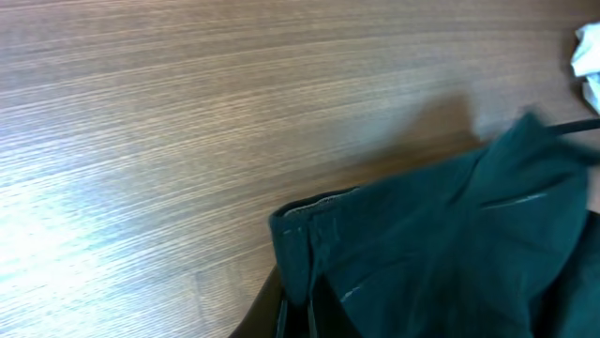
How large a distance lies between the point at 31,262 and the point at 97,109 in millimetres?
128

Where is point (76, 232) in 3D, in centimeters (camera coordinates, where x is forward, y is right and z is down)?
(23.9, -17.8, 5.0)

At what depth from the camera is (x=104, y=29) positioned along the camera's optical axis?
10.25 inches

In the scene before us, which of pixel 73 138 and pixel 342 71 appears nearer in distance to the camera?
pixel 73 138

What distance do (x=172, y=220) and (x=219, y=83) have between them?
130mm

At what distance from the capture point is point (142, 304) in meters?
0.25

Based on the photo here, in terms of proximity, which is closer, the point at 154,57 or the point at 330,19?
the point at 154,57

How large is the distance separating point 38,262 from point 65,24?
194mm

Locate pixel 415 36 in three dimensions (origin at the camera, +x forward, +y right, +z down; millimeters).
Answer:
(347, 132, -153)

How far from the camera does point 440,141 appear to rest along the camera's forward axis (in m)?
0.34

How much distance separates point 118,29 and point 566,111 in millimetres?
532

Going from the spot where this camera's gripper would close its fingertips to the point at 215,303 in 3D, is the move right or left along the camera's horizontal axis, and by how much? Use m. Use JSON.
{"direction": "left", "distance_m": 0.073}

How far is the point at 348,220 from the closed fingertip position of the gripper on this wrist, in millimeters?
191

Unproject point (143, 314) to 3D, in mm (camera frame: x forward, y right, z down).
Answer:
(245, -128, 117)

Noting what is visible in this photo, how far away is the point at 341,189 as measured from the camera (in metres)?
0.30

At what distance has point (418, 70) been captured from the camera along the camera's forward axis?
13.49 inches

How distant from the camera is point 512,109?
1.227 ft

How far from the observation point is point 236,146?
11.01 inches

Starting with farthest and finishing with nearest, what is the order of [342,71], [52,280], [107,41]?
[342,71], [107,41], [52,280]

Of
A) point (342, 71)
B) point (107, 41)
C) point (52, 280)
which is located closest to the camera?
point (52, 280)

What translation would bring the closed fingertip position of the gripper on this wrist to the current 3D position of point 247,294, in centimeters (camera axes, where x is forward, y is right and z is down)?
(17.3, -4.6, 7.6)

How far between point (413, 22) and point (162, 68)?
277 millimetres

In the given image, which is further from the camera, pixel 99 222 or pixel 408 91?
pixel 408 91

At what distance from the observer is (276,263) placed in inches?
10.90

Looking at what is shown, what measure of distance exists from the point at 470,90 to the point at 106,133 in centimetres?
38.5

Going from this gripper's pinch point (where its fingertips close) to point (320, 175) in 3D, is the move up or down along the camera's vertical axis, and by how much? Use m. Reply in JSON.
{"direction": "up", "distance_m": 0.028}

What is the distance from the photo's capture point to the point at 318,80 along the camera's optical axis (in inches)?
12.14
